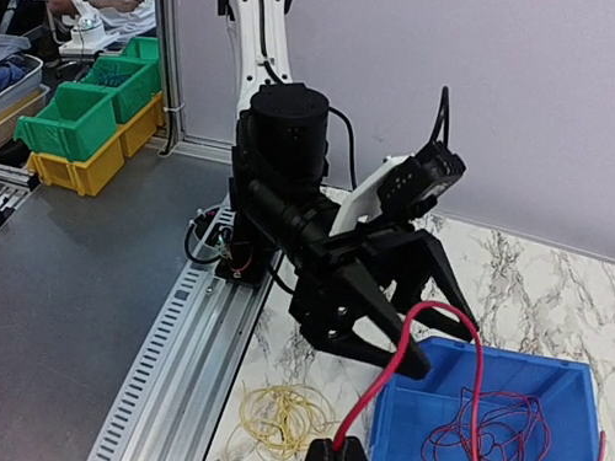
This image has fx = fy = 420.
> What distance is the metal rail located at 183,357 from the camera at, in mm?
Approximately 503 mm
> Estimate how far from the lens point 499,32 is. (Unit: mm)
Approximately 550 mm
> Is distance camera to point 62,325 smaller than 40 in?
Yes
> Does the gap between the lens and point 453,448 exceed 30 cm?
Yes
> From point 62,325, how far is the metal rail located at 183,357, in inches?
Approximately 7.4 in
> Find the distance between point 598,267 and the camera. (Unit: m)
Approximately 0.678 m
